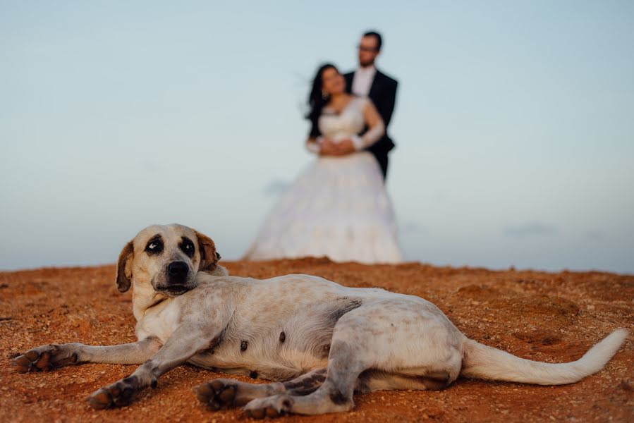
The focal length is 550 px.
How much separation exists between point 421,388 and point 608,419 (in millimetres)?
1206

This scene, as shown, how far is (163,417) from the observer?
354 cm

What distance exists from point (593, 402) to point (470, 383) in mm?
843

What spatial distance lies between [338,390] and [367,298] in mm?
890

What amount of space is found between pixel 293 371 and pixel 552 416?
1811 mm

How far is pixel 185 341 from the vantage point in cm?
407

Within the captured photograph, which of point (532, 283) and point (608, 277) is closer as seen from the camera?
point (532, 283)

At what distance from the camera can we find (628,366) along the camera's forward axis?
4406mm

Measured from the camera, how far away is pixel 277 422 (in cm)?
330

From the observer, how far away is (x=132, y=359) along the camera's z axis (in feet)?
14.7

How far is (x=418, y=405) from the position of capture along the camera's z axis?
372 cm

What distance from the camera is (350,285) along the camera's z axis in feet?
23.5

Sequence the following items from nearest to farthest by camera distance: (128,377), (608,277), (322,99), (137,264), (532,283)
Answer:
1. (128,377)
2. (137,264)
3. (532,283)
4. (608,277)
5. (322,99)

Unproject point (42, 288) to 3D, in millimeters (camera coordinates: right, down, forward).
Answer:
(-4306, 1212, 8602)

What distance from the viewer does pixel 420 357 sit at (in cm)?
377

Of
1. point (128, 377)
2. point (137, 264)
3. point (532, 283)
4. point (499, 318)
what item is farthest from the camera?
point (532, 283)

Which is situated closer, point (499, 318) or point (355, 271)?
point (499, 318)

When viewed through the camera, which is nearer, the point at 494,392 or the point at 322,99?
the point at 494,392

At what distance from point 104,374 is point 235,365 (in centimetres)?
103

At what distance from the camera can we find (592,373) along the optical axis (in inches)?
164

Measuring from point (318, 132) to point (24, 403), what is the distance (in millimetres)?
11163

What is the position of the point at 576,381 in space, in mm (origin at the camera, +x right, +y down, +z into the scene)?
(1956, 1283, 4129)

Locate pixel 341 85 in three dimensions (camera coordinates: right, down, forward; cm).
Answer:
(62, -318, 1386)
